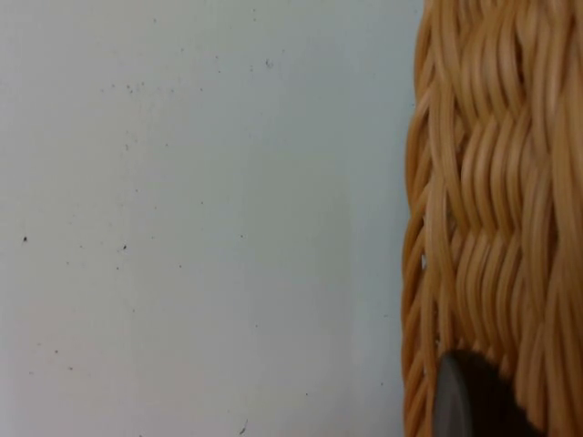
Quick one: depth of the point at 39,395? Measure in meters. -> 0.183 m
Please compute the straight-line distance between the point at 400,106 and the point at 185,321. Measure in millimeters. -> 139 mm
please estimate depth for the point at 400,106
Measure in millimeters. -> 262 mm
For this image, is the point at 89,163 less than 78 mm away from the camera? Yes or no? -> no
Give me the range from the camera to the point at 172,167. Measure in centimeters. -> 20.5 cm
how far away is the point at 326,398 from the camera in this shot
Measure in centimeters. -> 24.5 cm
